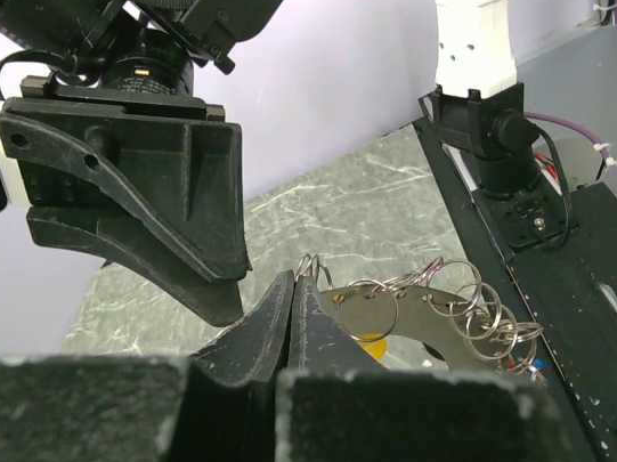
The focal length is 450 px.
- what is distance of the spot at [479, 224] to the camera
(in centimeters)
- 52.3 centimeters.
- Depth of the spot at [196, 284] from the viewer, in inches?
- 8.0 inches.
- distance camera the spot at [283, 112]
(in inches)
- 30.5 inches.
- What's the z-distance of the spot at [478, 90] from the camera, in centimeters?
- 41.4 centimeters.
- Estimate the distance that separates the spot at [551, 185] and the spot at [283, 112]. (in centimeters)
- 45.2 centimeters.
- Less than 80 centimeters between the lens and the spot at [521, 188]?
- Yes.
